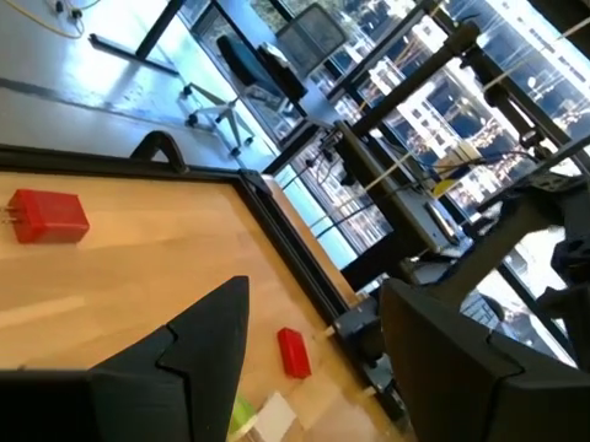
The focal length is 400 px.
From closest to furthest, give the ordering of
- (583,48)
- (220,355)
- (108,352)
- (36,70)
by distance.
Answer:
(220,355) < (108,352) < (36,70) < (583,48)

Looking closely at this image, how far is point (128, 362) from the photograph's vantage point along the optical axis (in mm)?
59

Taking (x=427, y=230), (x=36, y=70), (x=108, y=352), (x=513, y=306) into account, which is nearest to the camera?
(x=108, y=352)

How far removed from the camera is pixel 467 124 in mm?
3326

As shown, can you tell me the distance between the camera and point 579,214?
1.594 ft

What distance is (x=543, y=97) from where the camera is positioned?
305.0 centimetres

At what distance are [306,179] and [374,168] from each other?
2.17 metres

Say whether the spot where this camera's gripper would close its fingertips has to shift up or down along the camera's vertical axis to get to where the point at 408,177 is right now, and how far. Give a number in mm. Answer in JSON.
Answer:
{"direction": "up", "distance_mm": 145}

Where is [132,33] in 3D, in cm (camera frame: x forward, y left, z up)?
(299.6, 125.4, 144.2)

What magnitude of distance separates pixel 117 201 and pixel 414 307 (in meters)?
0.46

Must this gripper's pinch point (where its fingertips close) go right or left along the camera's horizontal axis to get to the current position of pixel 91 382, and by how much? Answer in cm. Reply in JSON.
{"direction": "left", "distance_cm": 2.3}

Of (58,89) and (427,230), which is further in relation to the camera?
(58,89)

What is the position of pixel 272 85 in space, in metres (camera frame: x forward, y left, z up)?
(2.645, 0.154, 0.902)

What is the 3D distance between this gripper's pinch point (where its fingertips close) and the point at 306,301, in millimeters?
556

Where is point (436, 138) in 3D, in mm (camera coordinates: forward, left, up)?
(3417, -1194, 701)

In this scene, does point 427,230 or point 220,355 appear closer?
point 220,355

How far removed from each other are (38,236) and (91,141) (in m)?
1.74

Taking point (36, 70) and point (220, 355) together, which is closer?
point (220, 355)

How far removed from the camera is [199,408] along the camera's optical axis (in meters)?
0.06

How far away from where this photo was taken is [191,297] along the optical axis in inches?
18.17

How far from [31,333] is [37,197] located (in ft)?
0.42

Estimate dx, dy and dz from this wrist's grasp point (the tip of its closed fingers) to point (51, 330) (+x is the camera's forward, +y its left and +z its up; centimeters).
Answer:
(20.5, 20.5, -7.0)

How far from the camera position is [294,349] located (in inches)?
20.45

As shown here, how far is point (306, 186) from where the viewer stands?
10.639ft

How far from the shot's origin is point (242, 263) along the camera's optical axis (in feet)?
1.93

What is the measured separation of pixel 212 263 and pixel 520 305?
3.27 meters
